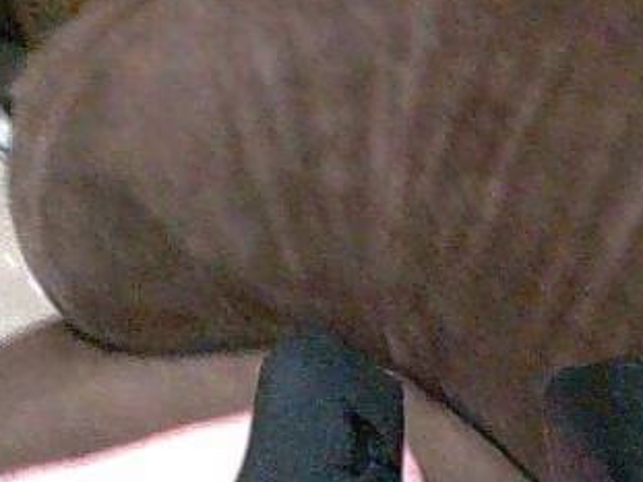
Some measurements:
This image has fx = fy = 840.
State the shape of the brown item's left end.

Rounded, like a curved corner

what depth is the point near column 617, row 170 at
Answer in centimetres. Return JSON.

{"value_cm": 46.9}

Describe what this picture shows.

A blurry close-up of a large brown, soft-looking surface with faint lighter streaks, with two dark gripper fingers at the bottom edge and a white area with a pinkish edge at the lower left.

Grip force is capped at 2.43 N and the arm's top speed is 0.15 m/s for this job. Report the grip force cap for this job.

The grip force is capped at 2.43 N.

